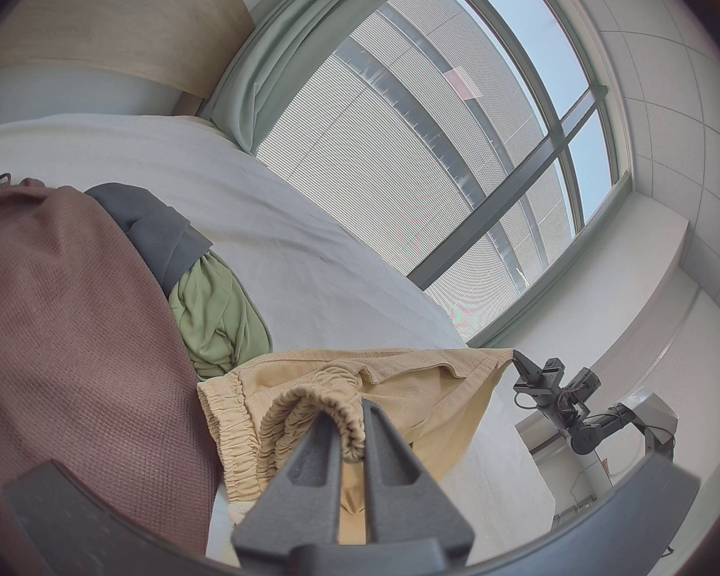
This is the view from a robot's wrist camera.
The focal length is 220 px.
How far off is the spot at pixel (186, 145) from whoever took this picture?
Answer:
~0.382 metres
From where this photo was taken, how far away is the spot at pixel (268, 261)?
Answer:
~0.343 metres
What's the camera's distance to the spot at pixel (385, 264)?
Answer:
~1.176 metres
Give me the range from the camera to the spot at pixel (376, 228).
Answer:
~1.302 metres
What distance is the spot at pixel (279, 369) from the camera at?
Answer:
~0.189 metres
